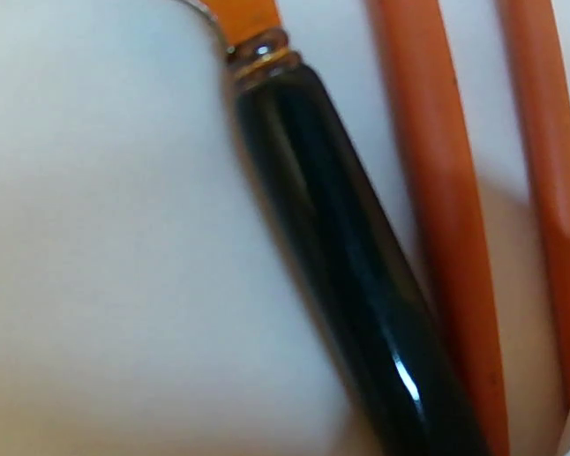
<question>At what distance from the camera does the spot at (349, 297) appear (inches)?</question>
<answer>2.6 in from the camera.</answer>
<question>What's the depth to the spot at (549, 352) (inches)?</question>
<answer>It's 3.5 in away.</answer>
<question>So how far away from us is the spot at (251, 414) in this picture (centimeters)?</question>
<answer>It's about 6.9 cm away.</answer>
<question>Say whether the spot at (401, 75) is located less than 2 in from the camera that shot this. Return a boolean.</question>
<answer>False</answer>
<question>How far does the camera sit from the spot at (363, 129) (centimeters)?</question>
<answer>I'd say 7.2 cm.</answer>
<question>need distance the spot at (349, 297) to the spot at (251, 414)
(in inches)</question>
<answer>Just about 0.7 in.</answer>
